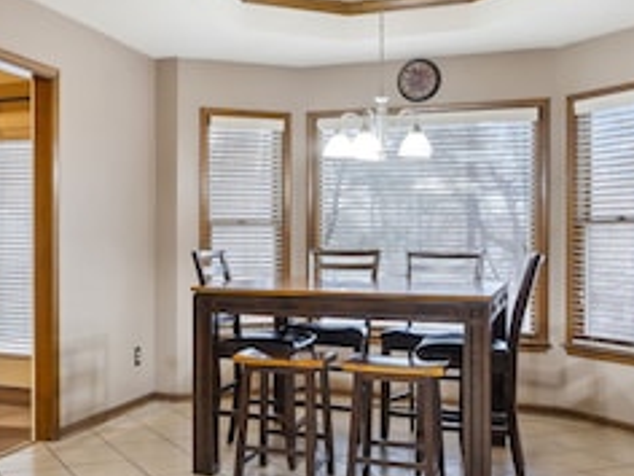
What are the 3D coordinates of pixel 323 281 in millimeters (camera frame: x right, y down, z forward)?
(13, 287, 5398)

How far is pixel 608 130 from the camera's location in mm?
5606

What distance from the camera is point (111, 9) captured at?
4673 mm

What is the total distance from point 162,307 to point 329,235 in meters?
1.36

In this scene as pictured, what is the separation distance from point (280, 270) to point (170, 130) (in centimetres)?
132

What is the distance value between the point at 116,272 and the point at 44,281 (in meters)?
0.74

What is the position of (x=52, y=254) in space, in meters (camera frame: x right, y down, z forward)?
(-1.56, 0.09, 4.62)

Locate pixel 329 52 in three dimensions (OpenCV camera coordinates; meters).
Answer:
(0.04, -1.27, 5.84)

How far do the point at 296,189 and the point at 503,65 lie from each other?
1.65m

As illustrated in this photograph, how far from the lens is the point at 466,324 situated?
3806 millimetres

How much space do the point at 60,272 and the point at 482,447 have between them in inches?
98.9

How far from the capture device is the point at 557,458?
4753mm

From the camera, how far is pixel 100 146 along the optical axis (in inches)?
202

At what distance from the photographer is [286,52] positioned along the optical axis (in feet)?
19.0

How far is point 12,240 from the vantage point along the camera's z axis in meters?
5.85

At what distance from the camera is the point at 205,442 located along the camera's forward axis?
4099 mm

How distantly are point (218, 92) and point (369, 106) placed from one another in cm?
110

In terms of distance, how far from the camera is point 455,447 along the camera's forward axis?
4971mm
